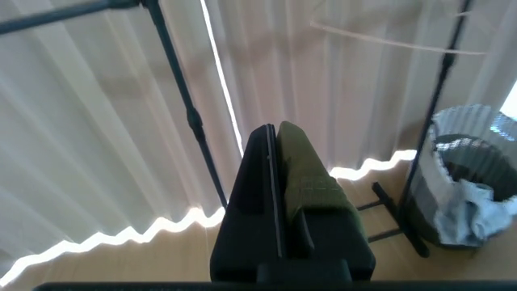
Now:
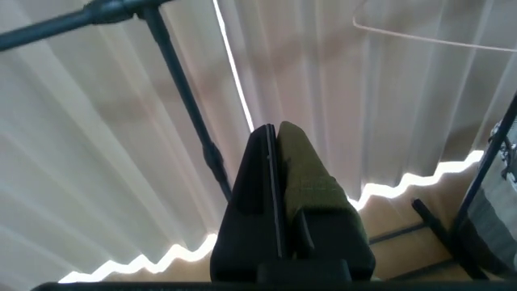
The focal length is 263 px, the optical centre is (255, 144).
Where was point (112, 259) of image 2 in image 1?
[101, 230]
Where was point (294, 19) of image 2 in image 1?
[267, 18]
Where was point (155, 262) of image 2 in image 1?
[141, 233]
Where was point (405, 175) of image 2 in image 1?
[366, 160]
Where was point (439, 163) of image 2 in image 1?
[395, 151]
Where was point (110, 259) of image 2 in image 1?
[99, 231]
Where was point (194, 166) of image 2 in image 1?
[180, 140]
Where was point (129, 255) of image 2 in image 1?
[118, 227]
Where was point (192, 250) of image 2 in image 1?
[176, 222]
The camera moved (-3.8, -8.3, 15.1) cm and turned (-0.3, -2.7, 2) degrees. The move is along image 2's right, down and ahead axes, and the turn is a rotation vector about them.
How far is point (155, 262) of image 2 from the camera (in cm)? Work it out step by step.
Same point in image 1: (141, 233)
Lens distortion: small
With the camera's turn undone = (141, 233) rotated by (0.3, 2.7, -2) degrees = (159, 233)
Parallax in y = 233 - 262 = -29 px
Pixels from centre = 233 - 144 = 89 px
Depth = (focal length × move down - pixels from centre × move ahead) / parallax = (263 × (-8.3) - 89 × 15.1) / (-29) = (-2182.9 - 1343.9) / (-29) = -3526.8 / (-29) = 121.6 cm
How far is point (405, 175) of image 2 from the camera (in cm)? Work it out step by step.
Same point in image 1: (366, 160)
Lens distortion: small
With the camera's turn undone = (366, 160) rotated by (0.3, 2.7, -2) degrees = (381, 155)
Parallax in x = 381 - 405 = -24 px
Pixels from centre = 381 - 255 = 126 px
Depth = (focal length × move right - pixels from centre × move ahead) / parallax = (263 × (-3.8) - 126 × 15.1) / (-24) = (-999.4 - 1902.6) / (-24) = -2902 / (-24) = 120.9 cm
